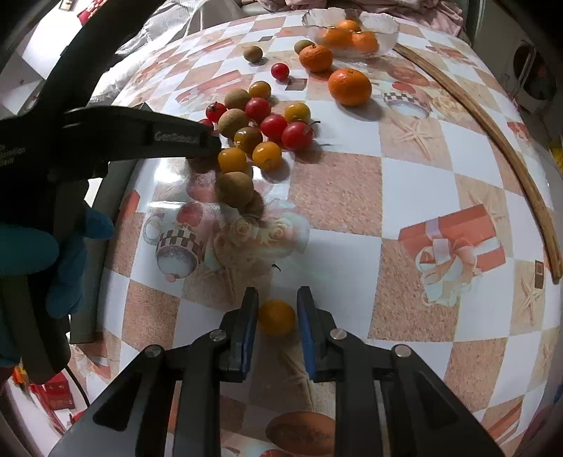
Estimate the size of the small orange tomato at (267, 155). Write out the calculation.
Physical span ≈ 2.1 cm
Opposite edges: (252, 159), (281, 153)
Apparent span = sqrt((281 - 252)^2 + (159 - 153)^2) = 30 px
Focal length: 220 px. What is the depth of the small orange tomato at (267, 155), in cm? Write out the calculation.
Depth = focal length * physical span / apparent span = 220 * 2.1 / 30 = 15.4 cm
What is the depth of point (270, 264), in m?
0.14
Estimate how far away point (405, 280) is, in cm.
11.4
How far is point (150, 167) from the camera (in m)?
0.19
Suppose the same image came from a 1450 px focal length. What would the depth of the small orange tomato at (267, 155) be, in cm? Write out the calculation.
Depth = focal length * physical span / apparent span = 1450 * 2.1 / 30 = 101.5 cm
